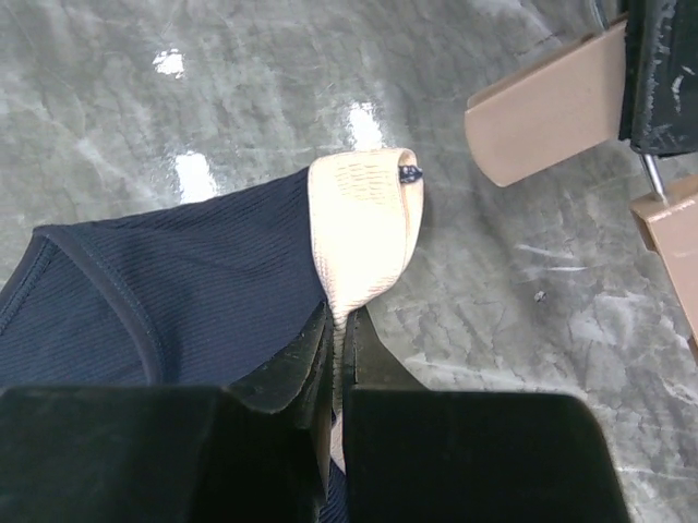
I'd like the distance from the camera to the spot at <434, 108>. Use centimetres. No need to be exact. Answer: about 17 cm
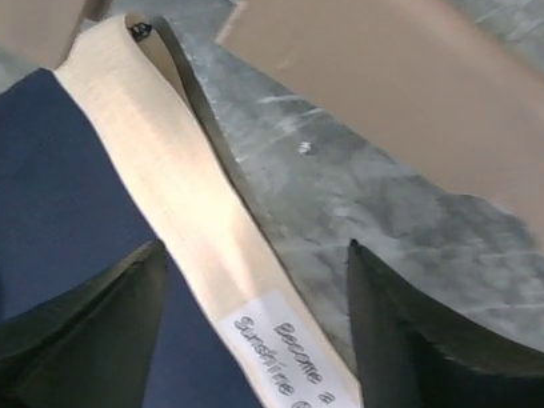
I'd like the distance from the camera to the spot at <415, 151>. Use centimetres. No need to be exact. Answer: about 10 cm
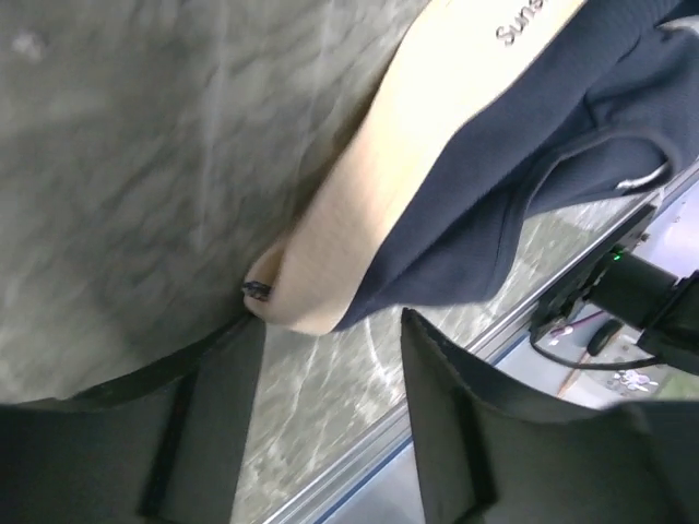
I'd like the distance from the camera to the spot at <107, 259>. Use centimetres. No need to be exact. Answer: about 11 cm
